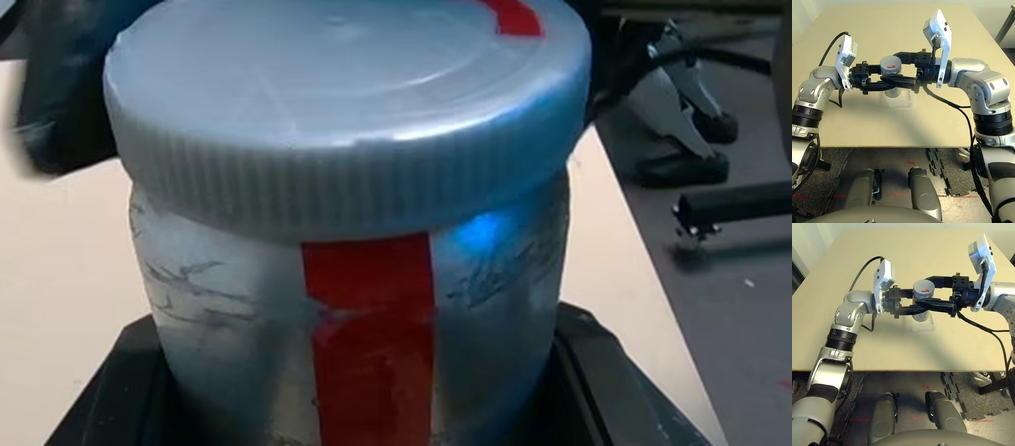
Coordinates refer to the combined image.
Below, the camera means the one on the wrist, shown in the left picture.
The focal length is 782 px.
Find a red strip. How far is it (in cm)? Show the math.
Position in the image: (374, 391)
Edges: (322, 442), (429, 433)
Size in the image = √((429 − 322)² + (442 − 433)²) = 107 px
Actual size ≈ 1.2 cm
Depth = focal length × actual size ÷ size in the image = 782 × 1.2 ÷ 107 = 8.8 cm
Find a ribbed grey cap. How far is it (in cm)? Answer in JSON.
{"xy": [344, 88], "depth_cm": 7.7}
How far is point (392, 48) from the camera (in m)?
0.08
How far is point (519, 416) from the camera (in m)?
0.10
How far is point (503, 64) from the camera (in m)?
0.08
